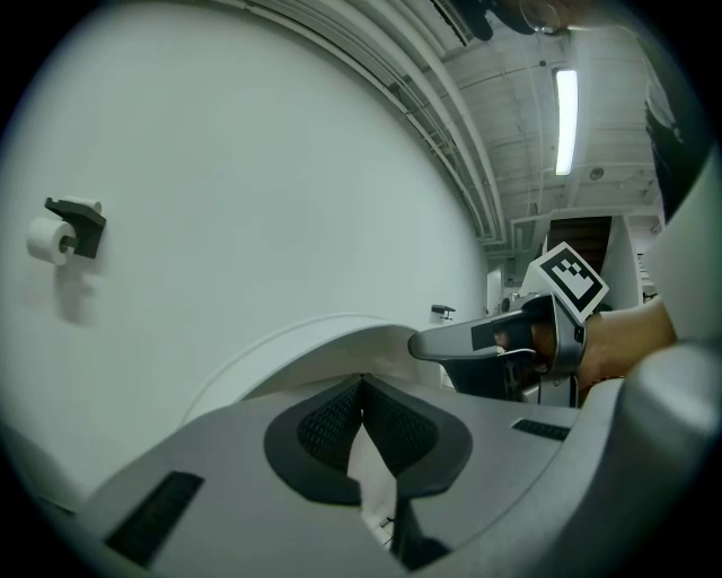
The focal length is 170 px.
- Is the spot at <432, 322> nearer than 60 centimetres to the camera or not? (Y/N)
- N
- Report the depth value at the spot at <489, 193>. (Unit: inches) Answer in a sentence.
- The spot at <489, 193> sits 65.7 inches from the camera.
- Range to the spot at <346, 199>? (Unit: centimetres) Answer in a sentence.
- The camera sees the spot at <346, 199> at a depth of 65.1 centimetres.
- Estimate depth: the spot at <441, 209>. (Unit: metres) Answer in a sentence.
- The spot at <441, 209> has a depth from the camera of 1.403 metres.
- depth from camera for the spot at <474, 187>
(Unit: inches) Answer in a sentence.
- The spot at <474, 187> appears at a camera distance of 66.2 inches.
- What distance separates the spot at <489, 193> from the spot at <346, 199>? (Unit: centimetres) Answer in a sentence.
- A string stretched from the spot at <489, 193> to the spot at <346, 199> would measure 214.8 centimetres.
